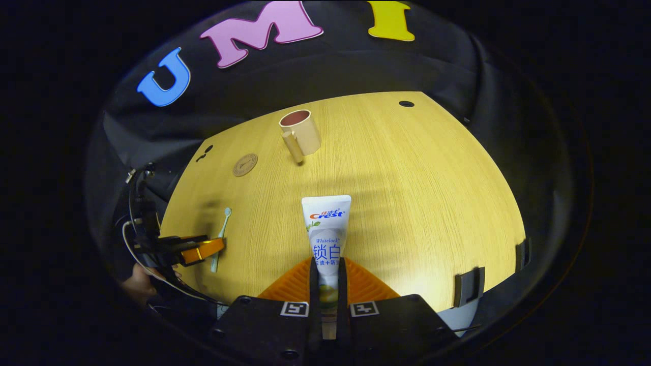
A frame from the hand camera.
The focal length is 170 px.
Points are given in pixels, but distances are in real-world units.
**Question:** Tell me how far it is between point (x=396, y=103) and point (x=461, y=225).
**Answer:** About 18.6 inches apart.

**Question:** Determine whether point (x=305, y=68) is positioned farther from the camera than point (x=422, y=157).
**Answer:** yes

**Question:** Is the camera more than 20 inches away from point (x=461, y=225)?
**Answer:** no

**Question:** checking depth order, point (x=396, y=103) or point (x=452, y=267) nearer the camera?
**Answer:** Point (x=452, y=267) is nearer the lens.

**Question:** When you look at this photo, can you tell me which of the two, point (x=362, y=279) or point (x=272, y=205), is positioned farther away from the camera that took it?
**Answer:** The more distant is point (x=272, y=205).

